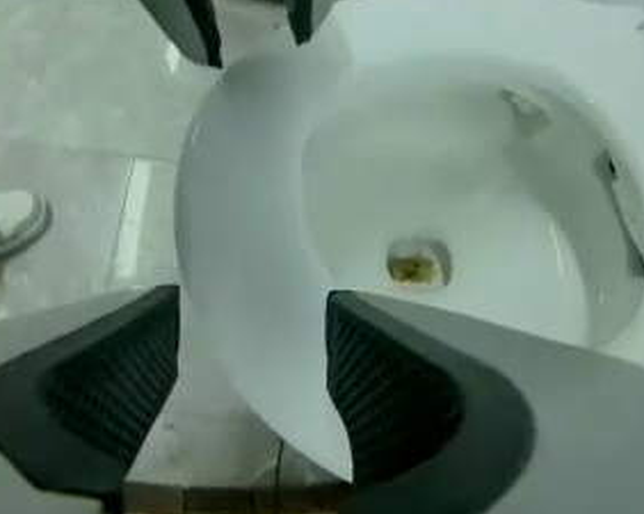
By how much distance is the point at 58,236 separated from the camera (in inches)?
18.72

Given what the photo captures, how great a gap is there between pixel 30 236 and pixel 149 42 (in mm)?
470

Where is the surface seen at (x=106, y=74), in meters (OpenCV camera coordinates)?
(-0.431, -0.339, 0.535)

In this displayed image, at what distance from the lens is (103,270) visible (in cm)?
49.6

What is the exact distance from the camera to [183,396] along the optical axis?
0.51 m

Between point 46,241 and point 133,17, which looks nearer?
point 46,241

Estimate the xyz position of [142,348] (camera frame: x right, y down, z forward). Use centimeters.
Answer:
(-5.2, 3.0, 10.0)

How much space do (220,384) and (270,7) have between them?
2.697 ft

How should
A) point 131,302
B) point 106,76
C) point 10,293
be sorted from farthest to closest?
point 106,76
point 10,293
point 131,302

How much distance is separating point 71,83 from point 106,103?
9.6 centimetres

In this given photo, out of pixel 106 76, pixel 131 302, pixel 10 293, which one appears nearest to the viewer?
pixel 131 302

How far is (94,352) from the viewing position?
0.07m

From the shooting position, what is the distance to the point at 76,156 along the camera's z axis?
50.0cm

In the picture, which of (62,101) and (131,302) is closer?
(131,302)

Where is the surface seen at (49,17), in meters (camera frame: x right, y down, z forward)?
(-0.620, -0.497, 0.499)

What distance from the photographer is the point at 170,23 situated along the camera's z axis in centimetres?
10.2

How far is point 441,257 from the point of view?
47.9cm

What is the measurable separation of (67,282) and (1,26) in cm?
62.5

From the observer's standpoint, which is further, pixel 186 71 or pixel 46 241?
pixel 186 71

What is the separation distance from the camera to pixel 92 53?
529mm

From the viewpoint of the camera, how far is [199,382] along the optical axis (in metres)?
0.52

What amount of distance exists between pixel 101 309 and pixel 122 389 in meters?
0.02

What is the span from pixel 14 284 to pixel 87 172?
224mm
